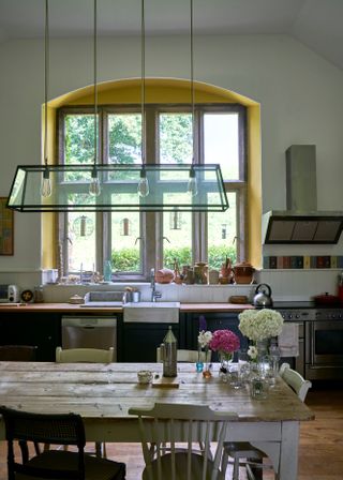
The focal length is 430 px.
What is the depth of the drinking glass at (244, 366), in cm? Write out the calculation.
Edge pixels: (244, 349), (244, 383)
True size ~ 19.7 cm
Size in pixels = 383 - 349 = 34 px
Depth = focal length * true size / size in pixels = 430 * 19.7 / 34 = 249.1 cm
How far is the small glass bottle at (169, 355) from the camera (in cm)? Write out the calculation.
Edge pixels: (169, 326), (168, 378)
True size ~ 30.5 cm
Size in pixels = sqrt((169 - 168)**2 + (378 - 326)**2) = 52 px
Depth = focal length * true size / size in pixels = 430 * 30.5 / 52 = 252.2 cm
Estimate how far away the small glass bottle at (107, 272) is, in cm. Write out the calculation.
Edge pixels: (107, 260), (107, 281)
True size ~ 27.5 cm
Size in pixels = 281 - 260 = 21 px
Depth = focal length * true size / size in pixels = 430 * 27.5 / 21 = 563.1 cm
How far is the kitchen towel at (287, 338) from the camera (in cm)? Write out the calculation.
Edge pixels: (288, 322), (288, 357)
True size ~ 37.2 cm
Size in pixels = 357 - 322 = 35 px
Depth = focal length * true size / size in pixels = 430 * 37.2 / 35 = 457.0 cm
